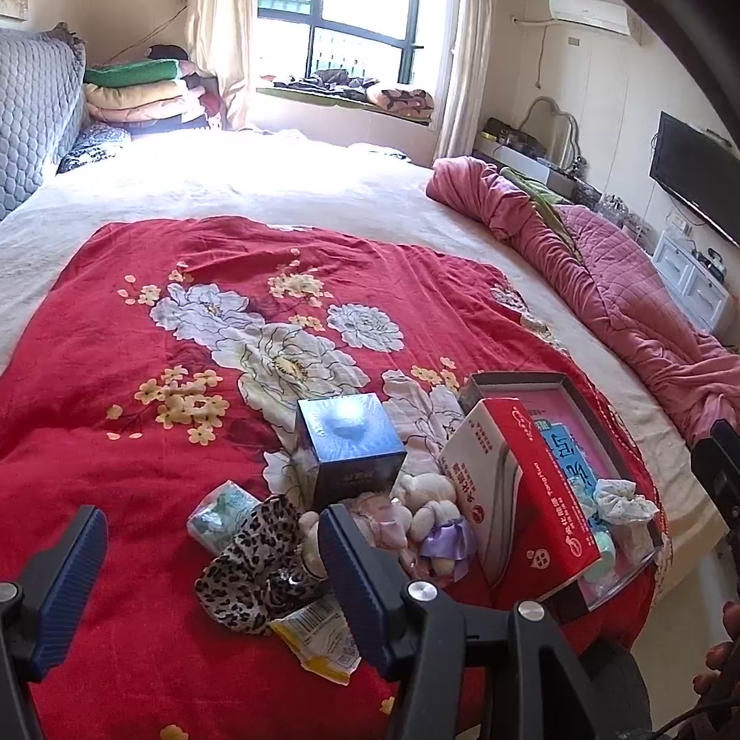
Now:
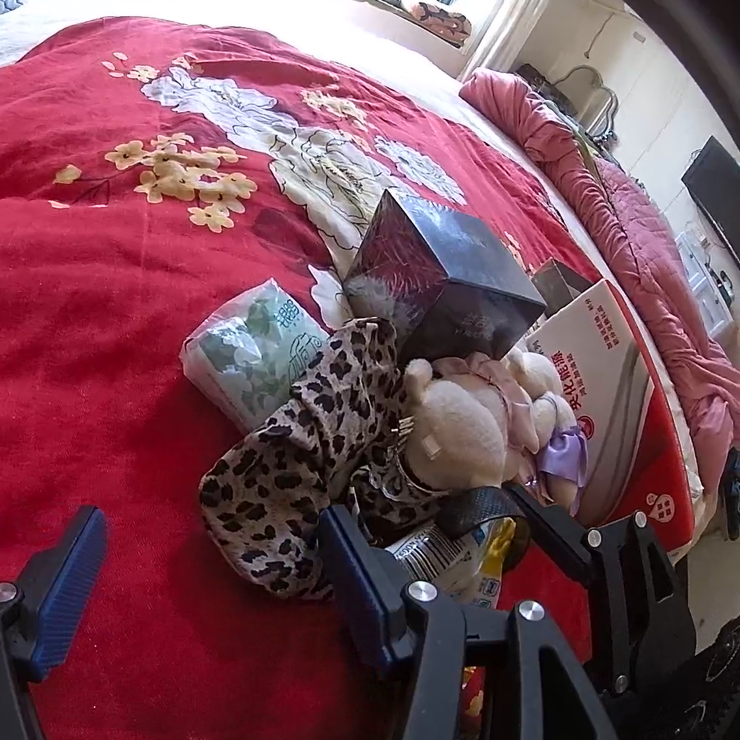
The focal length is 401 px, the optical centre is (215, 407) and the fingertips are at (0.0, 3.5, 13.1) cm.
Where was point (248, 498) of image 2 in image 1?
[217, 587]
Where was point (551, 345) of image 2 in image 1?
[451, 459]
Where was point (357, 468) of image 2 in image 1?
[273, 570]
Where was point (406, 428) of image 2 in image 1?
[299, 548]
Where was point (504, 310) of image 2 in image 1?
[372, 464]
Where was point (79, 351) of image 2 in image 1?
[138, 526]
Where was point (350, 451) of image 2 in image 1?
[265, 562]
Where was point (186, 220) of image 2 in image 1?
[186, 440]
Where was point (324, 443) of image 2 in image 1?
[247, 560]
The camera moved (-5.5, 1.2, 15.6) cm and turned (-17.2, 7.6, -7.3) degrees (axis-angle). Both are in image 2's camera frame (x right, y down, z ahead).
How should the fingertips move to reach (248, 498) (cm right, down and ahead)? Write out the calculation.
Match in image 1: (217, 587)
Lens distortion: small
Corrected for the turn = (217, 587) rotated by (17.2, -7.6, 7.3) degrees = (151, 453)
Disparity in x = 151 - 248 = -97 px
Pixels from centre = 151 - 215 = -64 px
Depth = (focal length * move right - pixels from centre * move ahead) / disparity = (401 * (-5.5) - (-64) * 15.6) / (-97) = (-2205.5 - (-998.4)) / (-97) = -1207.1 / (-97) = 12.4 cm
Right of the camera = (x - centre x) * depth / focal length = (248 - 215) * 12.4 / 401 = 1.0 cm
Down from the camera = (y - centre y) * depth / focal length = (498 - 407) * 12.4 / 401 = 2.8 cm
Offset = (right, down, depth) - fingertips = (1.0, 2.8, 12.4) - (0.0, 3.5, 13.1) = (1.0, -0.7, -0.7) cm
Between the fingers? yes
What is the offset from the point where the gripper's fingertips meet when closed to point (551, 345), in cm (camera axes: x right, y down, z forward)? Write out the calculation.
Match in image 1: (451, 459)
Lens distortion: too large to triangulate
Depth: about 19.9 cm
Right of the camera: about 22.8 cm
Down from the camera: about -4.2 cm
Offset = (right, down, depth) - fingertips = (22.8, -4.2, 19.9) - (0.0, 3.5, 13.1) = (22.8, -7.7, 6.8) cm
Between the fingers? no
